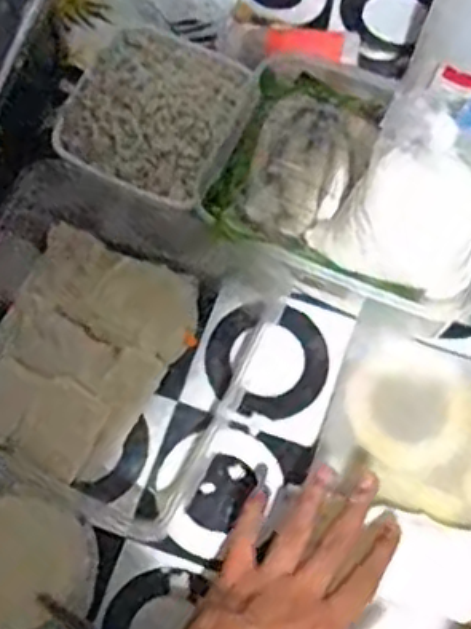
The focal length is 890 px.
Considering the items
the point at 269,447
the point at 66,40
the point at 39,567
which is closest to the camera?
the point at 39,567

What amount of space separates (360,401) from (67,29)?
375 millimetres

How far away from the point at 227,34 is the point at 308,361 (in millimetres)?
263

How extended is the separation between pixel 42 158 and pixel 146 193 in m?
0.07

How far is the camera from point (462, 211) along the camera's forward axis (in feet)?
1.81

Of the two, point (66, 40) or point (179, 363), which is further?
point (66, 40)

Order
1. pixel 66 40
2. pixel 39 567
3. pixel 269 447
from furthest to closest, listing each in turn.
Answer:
pixel 66 40 → pixel 269 447 → pixel 39 567

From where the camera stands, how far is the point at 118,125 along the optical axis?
61.7 cm

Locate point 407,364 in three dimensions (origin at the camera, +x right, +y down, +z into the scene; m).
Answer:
(0.120, 0.035, 0.634)

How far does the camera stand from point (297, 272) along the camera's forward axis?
58.9 cm

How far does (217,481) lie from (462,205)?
0.24 meters

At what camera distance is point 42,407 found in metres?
0.60

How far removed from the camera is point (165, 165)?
0.62m

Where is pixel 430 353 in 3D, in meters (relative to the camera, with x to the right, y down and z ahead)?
(0.136, 0.028, 0.634)

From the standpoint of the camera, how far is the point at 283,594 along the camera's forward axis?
20.15 inches

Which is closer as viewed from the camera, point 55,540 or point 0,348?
point 55,540

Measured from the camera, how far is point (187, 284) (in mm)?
643

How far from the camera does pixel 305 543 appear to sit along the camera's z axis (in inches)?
20.67

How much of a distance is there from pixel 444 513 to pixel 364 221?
0.21 m

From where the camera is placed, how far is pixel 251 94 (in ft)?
2.01

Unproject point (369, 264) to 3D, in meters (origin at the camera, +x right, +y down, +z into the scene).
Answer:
(0.083, -0.031, 0.562)

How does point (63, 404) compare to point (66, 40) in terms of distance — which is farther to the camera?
point (66, 40)

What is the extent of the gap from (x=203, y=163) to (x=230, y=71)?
0.08 metres
